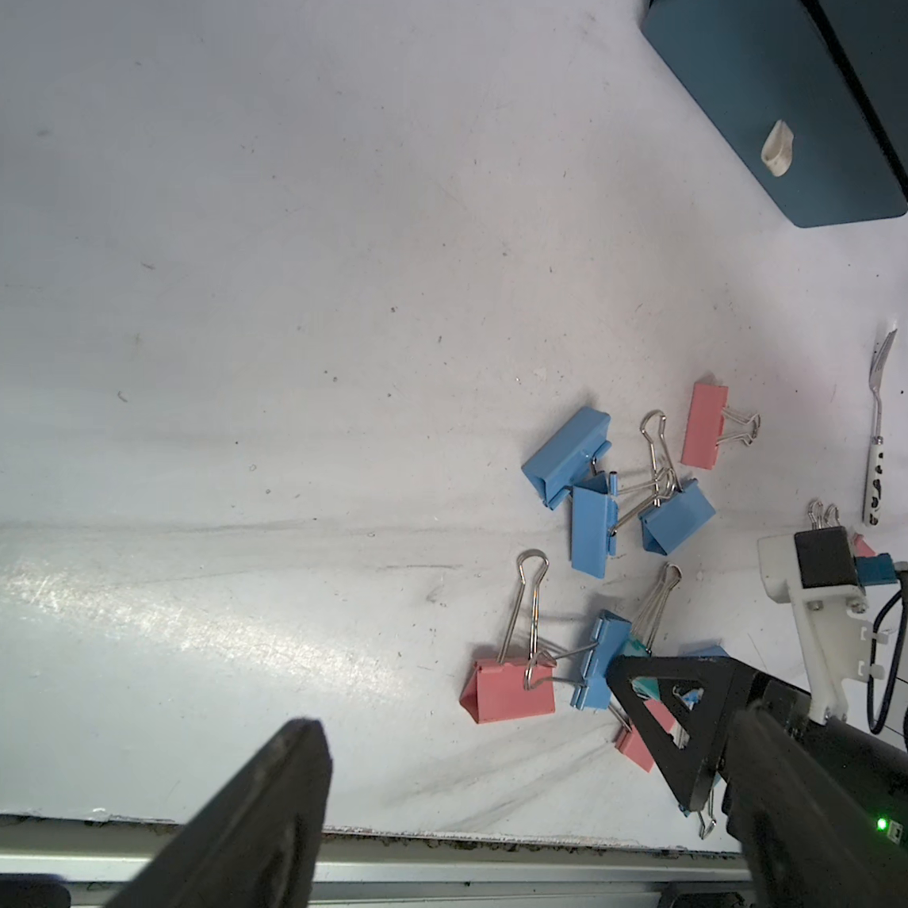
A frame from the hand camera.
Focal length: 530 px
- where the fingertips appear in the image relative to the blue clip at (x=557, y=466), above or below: below
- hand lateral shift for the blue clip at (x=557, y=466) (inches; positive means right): +0.9
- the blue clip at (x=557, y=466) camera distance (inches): 10.8
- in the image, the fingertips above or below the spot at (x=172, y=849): above
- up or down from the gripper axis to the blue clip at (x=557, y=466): down
